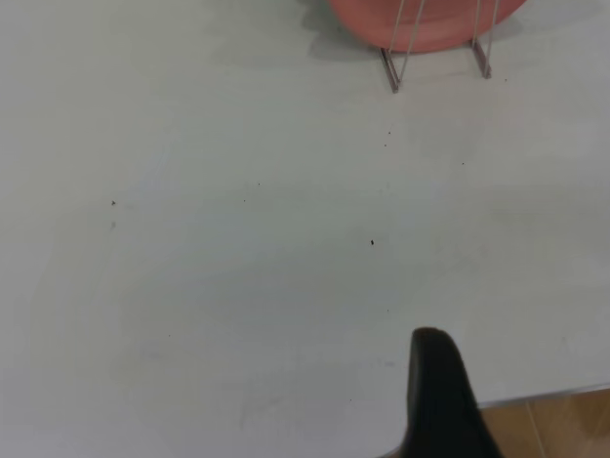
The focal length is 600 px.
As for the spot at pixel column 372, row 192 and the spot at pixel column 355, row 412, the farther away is the spot at pixel column 372, row 192.
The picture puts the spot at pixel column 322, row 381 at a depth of 17 inches.
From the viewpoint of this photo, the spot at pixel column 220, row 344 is 17 inches away.
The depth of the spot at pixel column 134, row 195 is 20 inches.
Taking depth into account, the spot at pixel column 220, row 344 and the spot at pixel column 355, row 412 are 4 inches apart.
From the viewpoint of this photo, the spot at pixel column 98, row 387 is 17 inches away.
